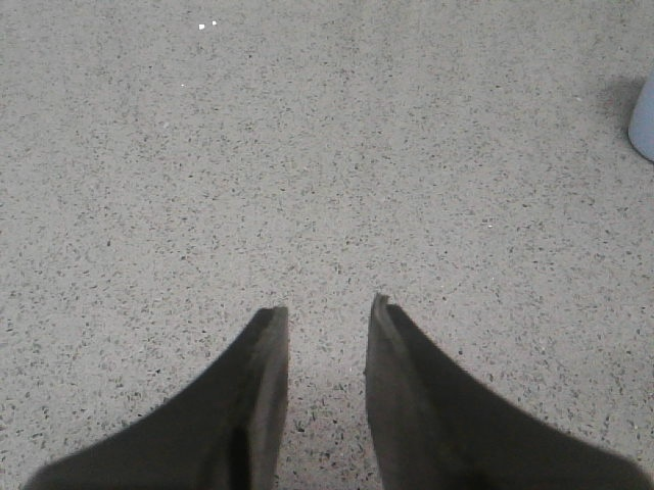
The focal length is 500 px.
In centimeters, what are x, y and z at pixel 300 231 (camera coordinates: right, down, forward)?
(-1.7, 0.6, 32.4)

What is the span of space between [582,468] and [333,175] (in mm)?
297

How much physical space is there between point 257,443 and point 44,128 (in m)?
0.361

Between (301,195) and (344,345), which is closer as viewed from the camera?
(344,345)

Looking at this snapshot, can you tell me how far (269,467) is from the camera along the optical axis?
0.095m

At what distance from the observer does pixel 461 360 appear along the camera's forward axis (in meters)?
0.279

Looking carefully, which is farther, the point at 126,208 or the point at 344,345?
the point at 126,208

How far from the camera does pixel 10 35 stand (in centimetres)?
42.7

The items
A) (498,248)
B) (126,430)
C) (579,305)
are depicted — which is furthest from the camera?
(498,248)

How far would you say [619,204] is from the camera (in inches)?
13.45

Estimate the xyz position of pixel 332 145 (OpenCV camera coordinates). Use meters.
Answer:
(0.003, -0.056, 0.366)

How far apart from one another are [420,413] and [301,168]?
286 mm

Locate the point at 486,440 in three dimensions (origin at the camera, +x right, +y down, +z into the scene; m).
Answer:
(0.021, 0.029, 0.066)

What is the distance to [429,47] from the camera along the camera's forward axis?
17.00 inches

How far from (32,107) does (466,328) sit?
34.8 cm

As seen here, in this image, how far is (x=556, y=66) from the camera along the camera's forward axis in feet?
1.381

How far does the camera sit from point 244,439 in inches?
2.93

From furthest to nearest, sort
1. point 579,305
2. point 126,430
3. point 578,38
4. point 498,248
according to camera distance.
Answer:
1. point 578,38
2. point 498,248
3. point 579,305
4. point 126,430

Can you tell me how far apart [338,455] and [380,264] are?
112 millimetres

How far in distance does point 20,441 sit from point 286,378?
20.7cm

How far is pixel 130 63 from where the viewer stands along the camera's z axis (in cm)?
41.0

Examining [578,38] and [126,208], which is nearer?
[126,208]

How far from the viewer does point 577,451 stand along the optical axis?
64 millimetres
